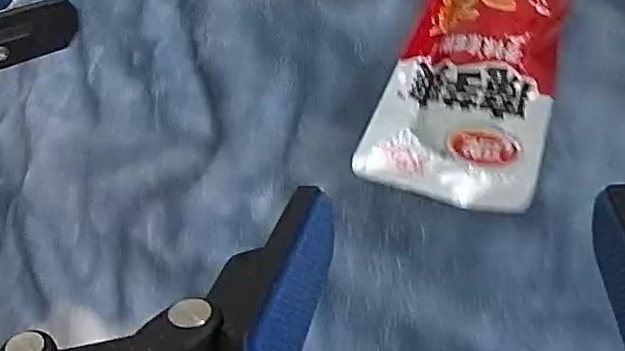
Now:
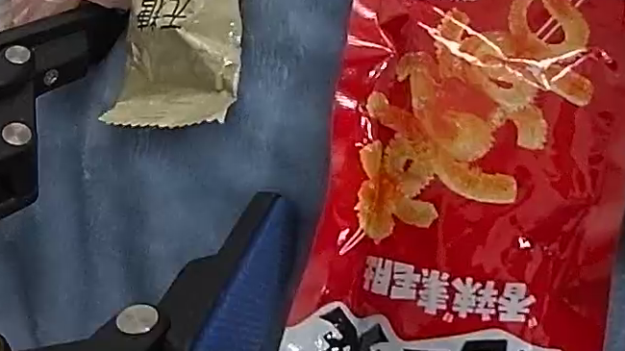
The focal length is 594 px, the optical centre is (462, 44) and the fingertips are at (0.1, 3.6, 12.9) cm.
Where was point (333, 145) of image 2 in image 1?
out of view
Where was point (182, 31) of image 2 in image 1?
out of view
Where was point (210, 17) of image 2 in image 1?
out of view
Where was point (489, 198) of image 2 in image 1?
[503, 7]
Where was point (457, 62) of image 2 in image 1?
out of view
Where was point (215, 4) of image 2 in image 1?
out of view
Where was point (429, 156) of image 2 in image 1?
out of view
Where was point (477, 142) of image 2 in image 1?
out of view
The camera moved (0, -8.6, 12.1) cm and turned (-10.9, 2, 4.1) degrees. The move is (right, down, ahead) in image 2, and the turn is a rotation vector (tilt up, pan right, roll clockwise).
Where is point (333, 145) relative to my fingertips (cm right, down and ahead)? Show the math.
Same point in image 1: out of view, so can't triangulate
Depth ≈ 11.4 cm
Right of the camera = (x − centre x) × depth ÷ focal length = (333 − 462) × 11.4 ÷ 594 = -2.5 cm
Down from the camera = (y − centre y) × depth ÷ focal length = (145 − 44) × 11.4 ÷ 594 = 1.9 cm
Offset = (right, down, depth) − fingertips = (-2.5, 1.9, 11.4) − (0.1, 3.6, 12.9) = (-2.6, -1.7, -1.5) cm
Between the fingers? no
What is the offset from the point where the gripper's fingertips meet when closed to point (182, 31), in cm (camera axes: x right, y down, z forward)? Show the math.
Same point in image 1: out of view, so can't triangulate
Depth ≈ 12.0 cm
Right of the camera ≈ -6.1 cm
Down from the camera ≈ -0.3 cm
Offset = (right, down, depth) − fingertips = (-6.1, -0.3, 12.0) − (0.1, 3.6, 12.9) = (-6.2, -3.9, -0.9) cm
Between the fingers? no
